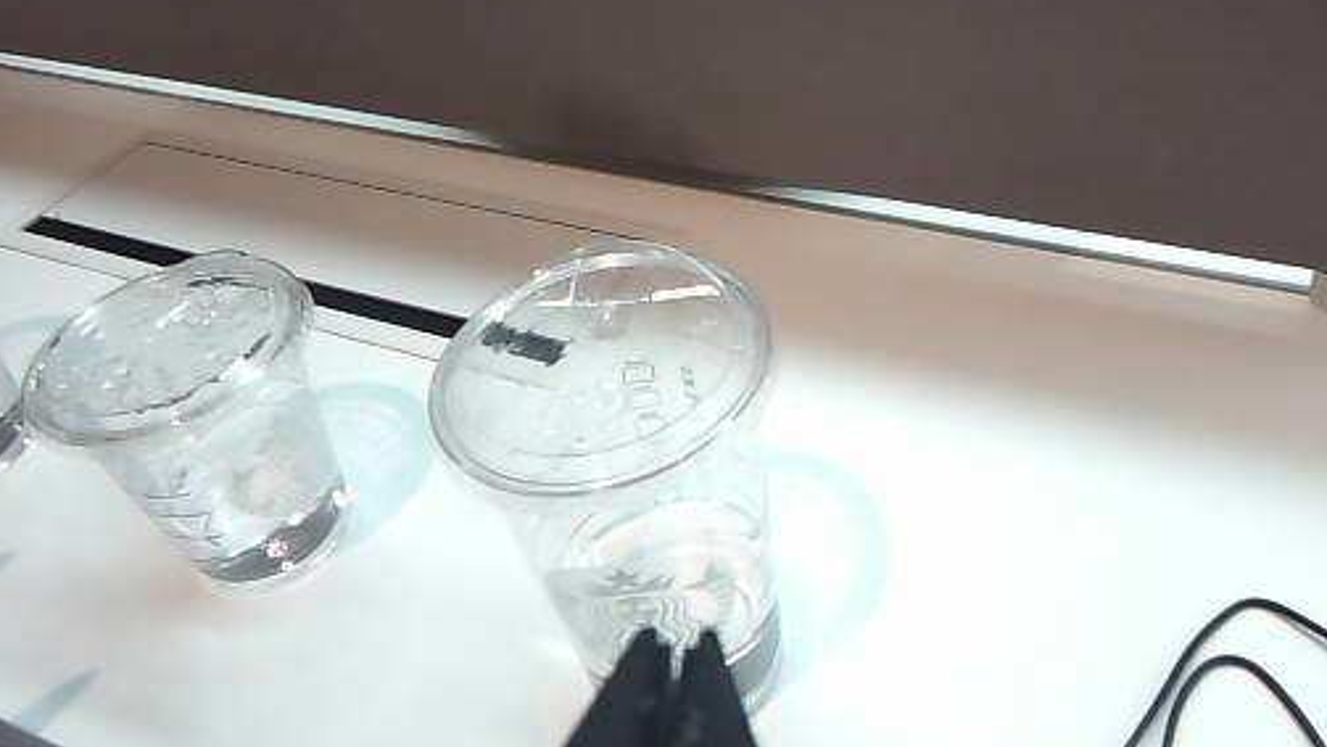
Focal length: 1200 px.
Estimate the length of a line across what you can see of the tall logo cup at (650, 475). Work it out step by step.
Actual size ≈ 8.3 cm
Edges: (472, 480), (763, 472)
Size in pixels = √((763 − 472)² + (480 − 472)²) = 291 px
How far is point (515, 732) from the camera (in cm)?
40.6
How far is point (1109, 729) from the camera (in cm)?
38.1
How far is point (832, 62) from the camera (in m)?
0.541
